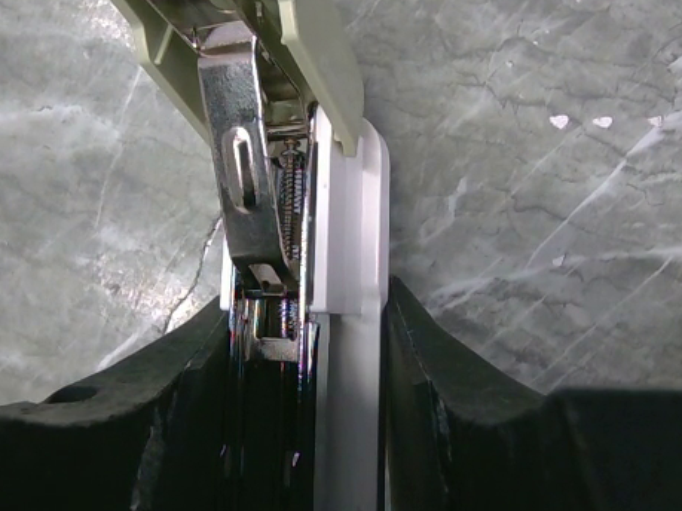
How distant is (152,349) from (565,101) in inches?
4.49

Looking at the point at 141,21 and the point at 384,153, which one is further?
the point at 384,153

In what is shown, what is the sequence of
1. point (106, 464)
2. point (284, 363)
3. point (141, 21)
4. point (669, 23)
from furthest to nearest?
point (669, 23) > point (284, 363) > point (141, 21) > point (106, 464)

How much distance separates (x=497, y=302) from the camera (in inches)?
5.98

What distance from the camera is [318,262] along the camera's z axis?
10.4 centimetres

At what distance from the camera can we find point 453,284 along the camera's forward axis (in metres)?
0.15

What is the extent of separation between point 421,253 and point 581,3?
2.95 inches

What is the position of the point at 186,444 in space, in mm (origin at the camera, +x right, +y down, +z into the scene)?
(-21, 26, 82)

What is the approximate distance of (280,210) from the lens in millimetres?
103

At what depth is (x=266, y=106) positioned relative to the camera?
103mm

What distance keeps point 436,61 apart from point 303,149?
0.193 feet

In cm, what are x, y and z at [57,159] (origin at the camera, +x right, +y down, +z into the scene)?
(-7.6, -2.6, 15.5)

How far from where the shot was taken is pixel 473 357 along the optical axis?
0.303ft

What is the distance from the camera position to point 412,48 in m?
0.15

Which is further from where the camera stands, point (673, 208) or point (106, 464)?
point (673, 208)

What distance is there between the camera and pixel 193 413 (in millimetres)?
85

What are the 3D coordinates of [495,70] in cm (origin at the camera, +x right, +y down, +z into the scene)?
(3.9, -4.7, 14.5)

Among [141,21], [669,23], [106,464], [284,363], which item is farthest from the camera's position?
[669,23]

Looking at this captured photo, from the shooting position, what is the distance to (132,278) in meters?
0.16

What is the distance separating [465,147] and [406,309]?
53 millimetres

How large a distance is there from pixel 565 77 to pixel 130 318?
0.427ft

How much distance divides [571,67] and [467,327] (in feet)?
0.23

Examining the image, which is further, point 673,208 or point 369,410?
point 673,208
